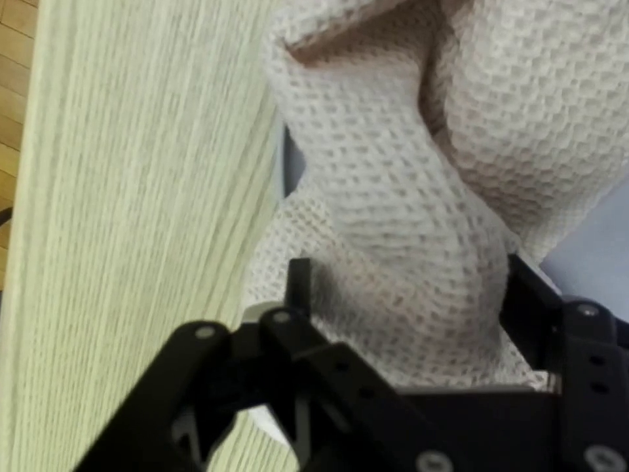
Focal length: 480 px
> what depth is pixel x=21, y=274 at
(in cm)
23.2 centimeters from the camera.
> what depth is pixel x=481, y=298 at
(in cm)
13.5 centimeters from the camera.
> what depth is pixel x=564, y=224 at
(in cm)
17.1 centimeters from the camera.
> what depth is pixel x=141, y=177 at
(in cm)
20.7 centimeters from the camera.
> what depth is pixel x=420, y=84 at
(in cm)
15.7 centimeters from the camera.
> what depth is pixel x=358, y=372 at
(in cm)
9.1 centimeters from the camera.
